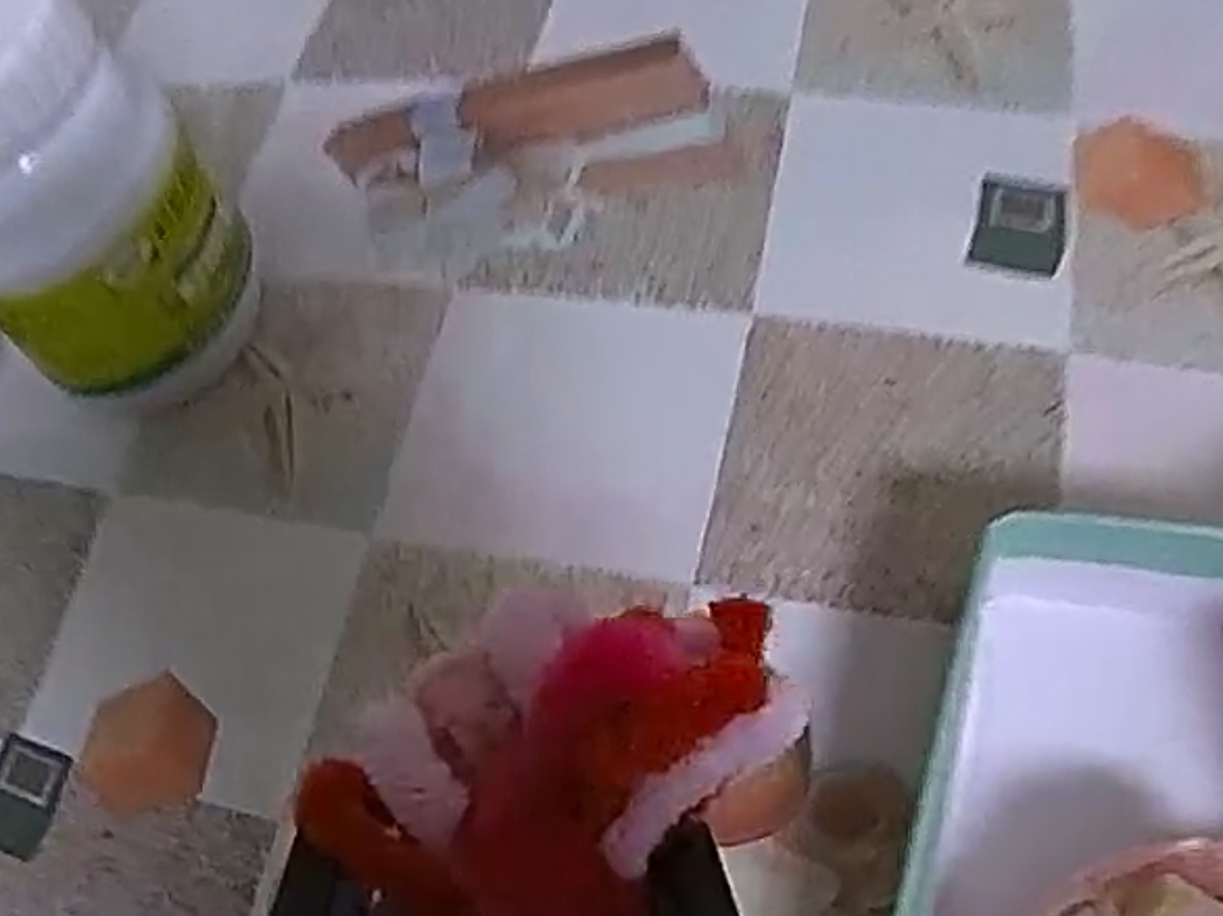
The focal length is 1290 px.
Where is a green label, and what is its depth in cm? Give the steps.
Position in the image: (122, 324)
Edge pixels: (40, 366), (233, 206)
Span in pixels = sqrt((233 - 40)**2 + (366 - 206)**2) = 251 px
Actual span ~ 5.4 cm
Distance from the camera = focal length * actual span / span in pixels = 1290 * 5.4 / 251 = 27.8 cm
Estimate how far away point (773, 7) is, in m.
0.299
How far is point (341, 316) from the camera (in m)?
0.291
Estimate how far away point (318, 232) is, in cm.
30.4
